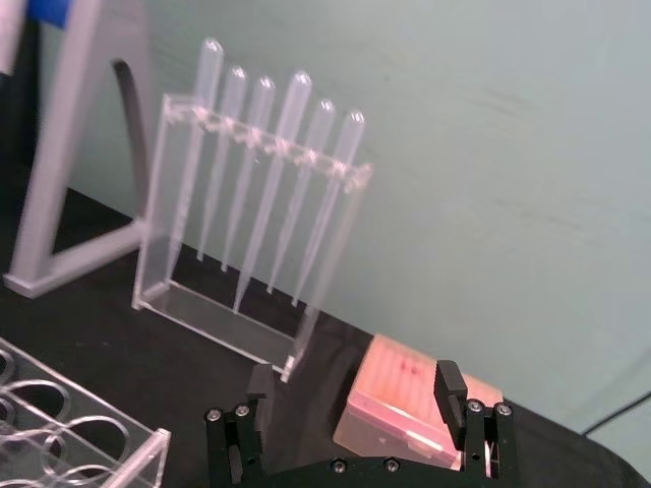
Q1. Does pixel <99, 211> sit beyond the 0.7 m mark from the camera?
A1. No.

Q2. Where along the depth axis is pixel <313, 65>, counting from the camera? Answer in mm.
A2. 581 mm.

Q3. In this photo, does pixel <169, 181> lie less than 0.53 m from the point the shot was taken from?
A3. Yes.

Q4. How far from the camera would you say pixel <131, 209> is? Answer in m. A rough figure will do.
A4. 0.87 m.

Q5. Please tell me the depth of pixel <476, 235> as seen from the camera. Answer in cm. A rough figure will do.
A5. 56 cm.

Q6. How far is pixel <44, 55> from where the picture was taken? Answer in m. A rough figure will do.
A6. 0.81 m.

